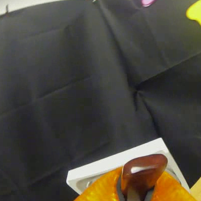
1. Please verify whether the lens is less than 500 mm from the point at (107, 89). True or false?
false
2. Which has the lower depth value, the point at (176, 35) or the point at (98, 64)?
the point at (176, 35)
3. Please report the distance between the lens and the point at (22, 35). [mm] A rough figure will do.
about 945 mm
